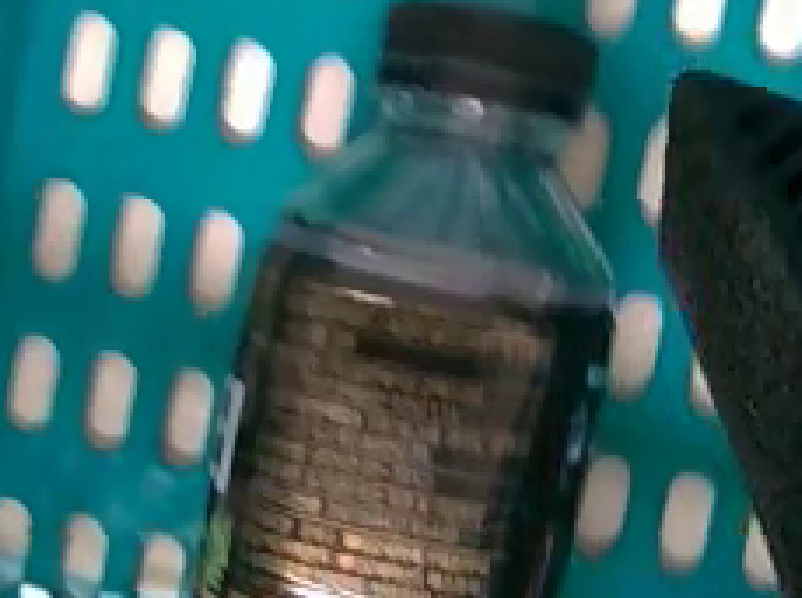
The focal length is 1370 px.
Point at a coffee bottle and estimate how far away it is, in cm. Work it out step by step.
Pixel: (397, 529)
Edges: (216, 441), (573, 517)
Apparent size = √((573 − 216)² + (517 − 441)²) = 365 px
Physical size ≈ 6.4 cm
Depth = focal length × physical size ÷ apparent size = 1370 × 6.4 ÷ 365 = 24.0 cm
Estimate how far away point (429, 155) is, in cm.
24.6
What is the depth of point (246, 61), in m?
0.299
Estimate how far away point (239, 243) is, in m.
0.301
